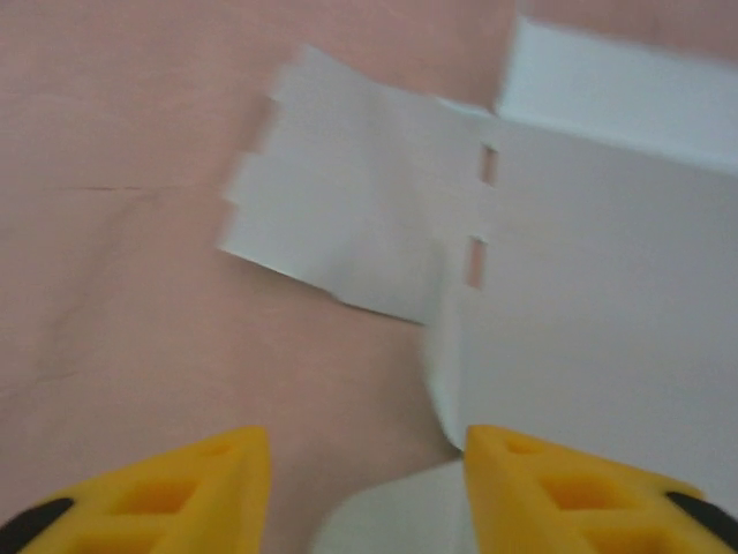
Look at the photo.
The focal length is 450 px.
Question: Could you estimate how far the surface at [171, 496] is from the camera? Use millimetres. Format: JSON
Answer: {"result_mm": 71}

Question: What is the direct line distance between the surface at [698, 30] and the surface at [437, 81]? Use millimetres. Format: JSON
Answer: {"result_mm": 157}

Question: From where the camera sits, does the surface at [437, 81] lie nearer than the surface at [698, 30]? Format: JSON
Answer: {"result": true}

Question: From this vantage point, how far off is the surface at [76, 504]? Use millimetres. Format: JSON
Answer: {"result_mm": 62}

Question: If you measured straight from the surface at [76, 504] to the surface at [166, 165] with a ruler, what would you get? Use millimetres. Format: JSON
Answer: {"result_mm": 137}

